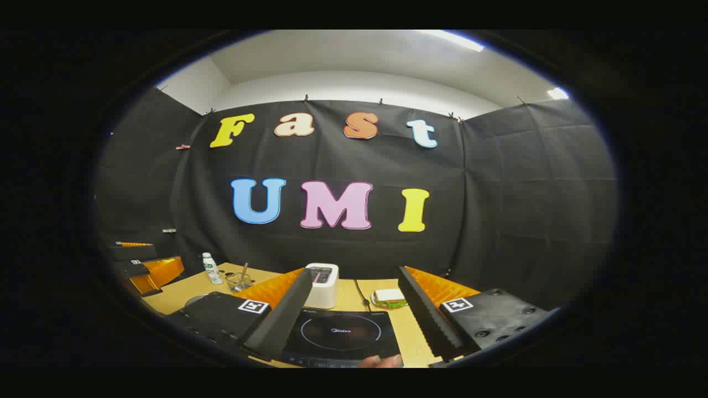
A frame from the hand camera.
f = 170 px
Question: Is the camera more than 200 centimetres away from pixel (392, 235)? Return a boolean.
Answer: False

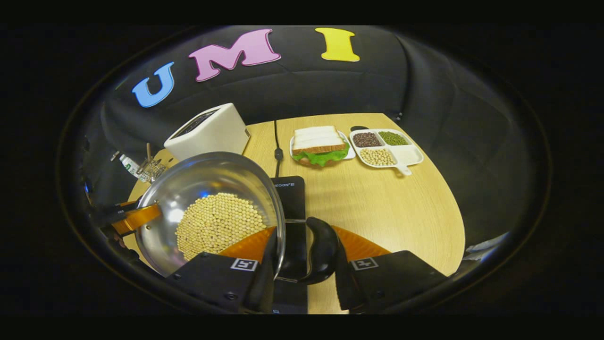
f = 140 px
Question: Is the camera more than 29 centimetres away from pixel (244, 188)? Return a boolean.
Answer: False

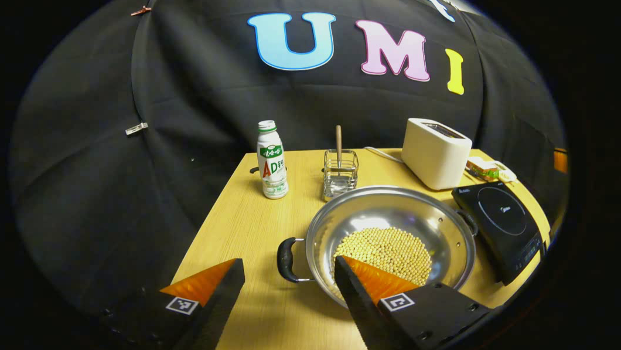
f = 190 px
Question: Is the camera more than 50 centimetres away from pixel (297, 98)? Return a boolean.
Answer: True

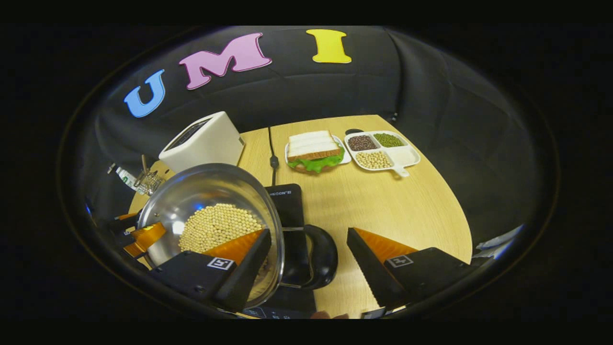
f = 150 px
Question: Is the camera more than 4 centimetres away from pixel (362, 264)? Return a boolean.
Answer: True

